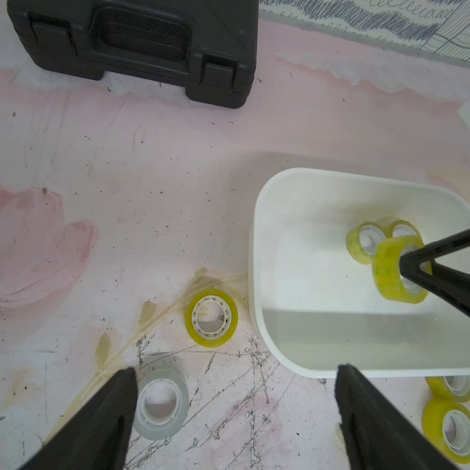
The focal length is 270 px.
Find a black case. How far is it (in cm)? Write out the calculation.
Location: (186, 43)
Opposite edges: (29, 54), (255, 54)
Size in the image = 255 − 29 = 226 px
Actual size ≈ 22.5 cm
Depth = focal length × actual size / size in the image = 270 × 22.5 / 226 = 26.9 cm
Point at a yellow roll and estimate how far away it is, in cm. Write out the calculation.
Location: (207, 338)
Opposite edges: (184, 318), (237, 318)
Size in the image = 237 − 184 = 53 px
Actual size ≈ 4.7 cm
Depth = focal length × actual size / size in the image = 270 × 4.7 / 53 = 23.9 cm
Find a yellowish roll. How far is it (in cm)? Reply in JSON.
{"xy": [454, 434], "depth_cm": 27.0}
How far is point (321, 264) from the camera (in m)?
0.292
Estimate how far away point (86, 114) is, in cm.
28.8
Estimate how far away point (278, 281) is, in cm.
27.7
